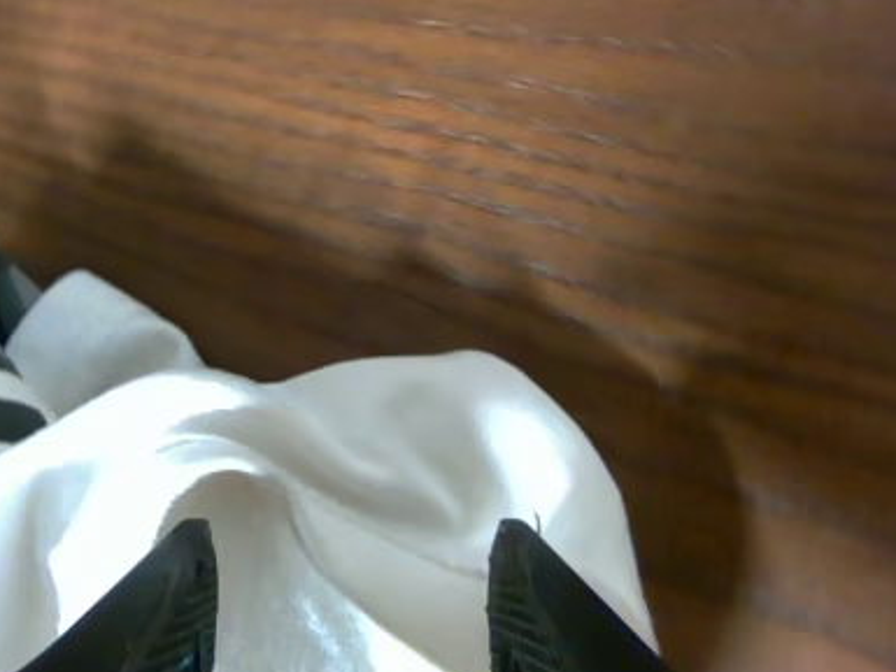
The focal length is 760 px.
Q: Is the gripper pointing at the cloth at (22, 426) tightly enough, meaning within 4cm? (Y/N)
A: N
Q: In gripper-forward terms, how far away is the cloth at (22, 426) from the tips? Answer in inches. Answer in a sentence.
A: Only counting the approach direction, the cloth at (22, 426) is forward of the fingertip plane by 1.1in.
